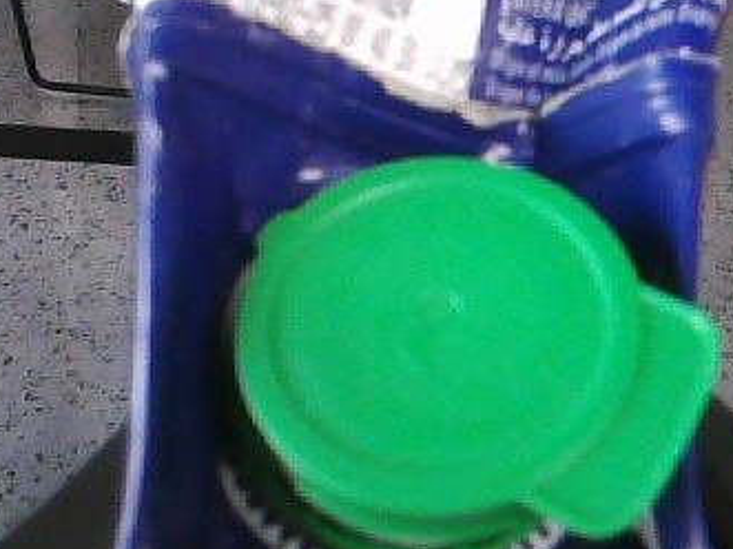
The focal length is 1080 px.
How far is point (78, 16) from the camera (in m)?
0.45
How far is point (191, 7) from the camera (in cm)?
8.3
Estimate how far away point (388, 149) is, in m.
0.09
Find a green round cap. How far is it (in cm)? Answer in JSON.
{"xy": [446, 346], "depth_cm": 7.7}
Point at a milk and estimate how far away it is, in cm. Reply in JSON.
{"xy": [426, 209], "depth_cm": 8.1}
